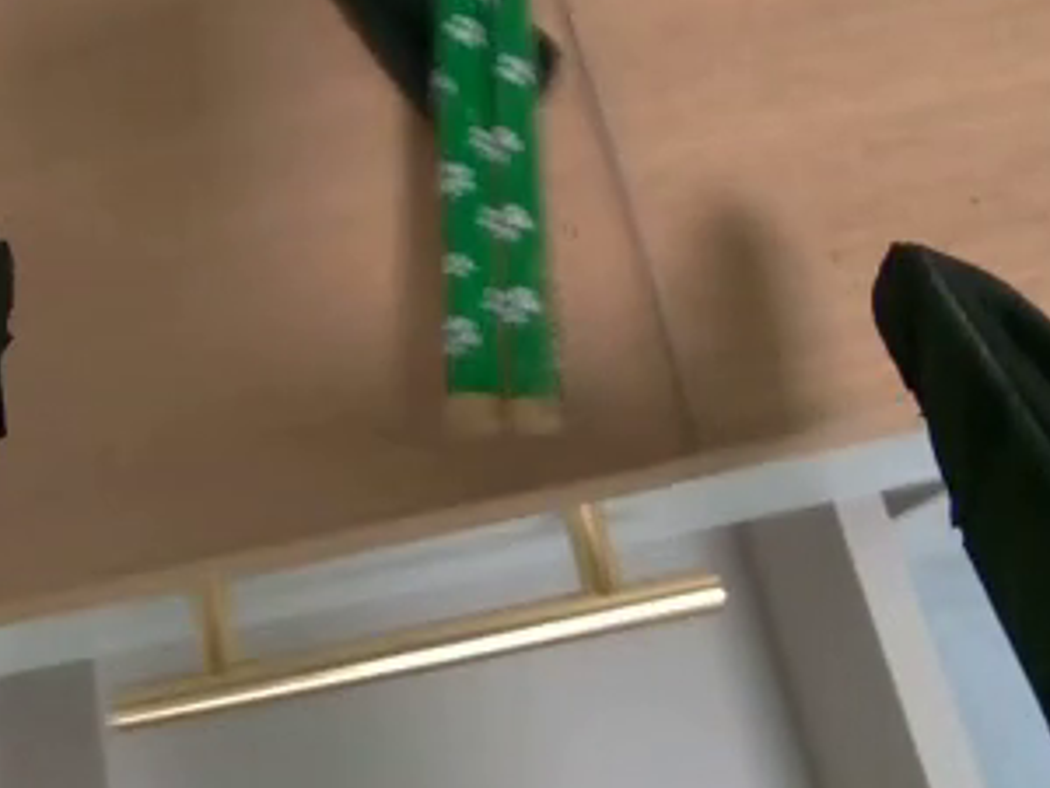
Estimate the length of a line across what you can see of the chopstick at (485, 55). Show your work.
Physical size ≈ 1.4 cm
Endpoints: (439, 58), (534, 53)
Size in the image = √((534 − 439)² + (58 − 53)²) = 95 px
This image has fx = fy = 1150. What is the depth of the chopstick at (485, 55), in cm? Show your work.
Distance from the camera = focal length × physical size / size in the image = 1150 × 1.4 / 95 = 16.9 cm
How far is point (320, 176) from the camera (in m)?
0.178
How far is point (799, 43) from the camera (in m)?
0.176
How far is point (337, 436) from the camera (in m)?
0.164
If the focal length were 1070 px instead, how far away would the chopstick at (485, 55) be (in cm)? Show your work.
Distance from the camera = focal length × physical size / size in the image = 1070 × 1.4 / 95 = 15.8 cm
